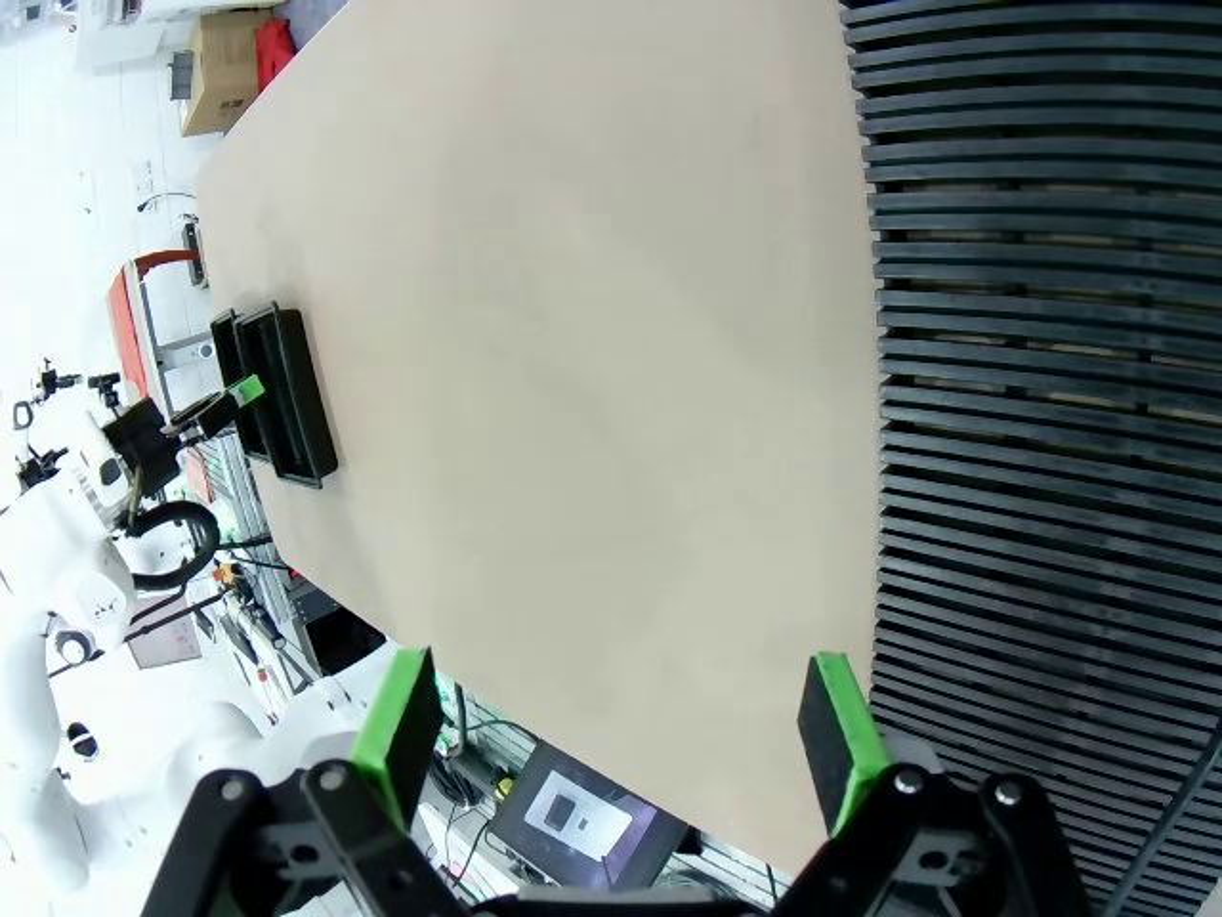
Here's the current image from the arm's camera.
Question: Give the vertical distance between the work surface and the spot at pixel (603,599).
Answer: Measured up from the work surface, the spot at pixel (603,599) is at 0.0 cm.

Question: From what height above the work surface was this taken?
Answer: The camera is 23.6 cm above the work surface.

